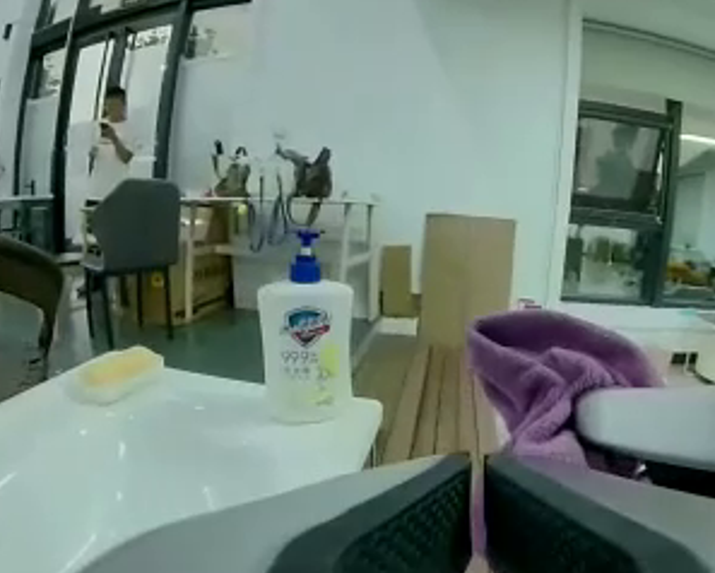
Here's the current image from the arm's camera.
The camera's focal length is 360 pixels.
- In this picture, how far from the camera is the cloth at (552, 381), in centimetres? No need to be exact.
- Roughly 14 cm.
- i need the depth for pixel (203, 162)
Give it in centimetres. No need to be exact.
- It's roughly 309 cm from the lens.
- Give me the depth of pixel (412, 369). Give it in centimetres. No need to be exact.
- I'd say 187 cm.
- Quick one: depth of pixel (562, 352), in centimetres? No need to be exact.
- Approximately 15 cm.
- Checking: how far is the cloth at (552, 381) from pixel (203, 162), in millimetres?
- Approximately 3448 mm.
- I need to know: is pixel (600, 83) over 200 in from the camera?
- no
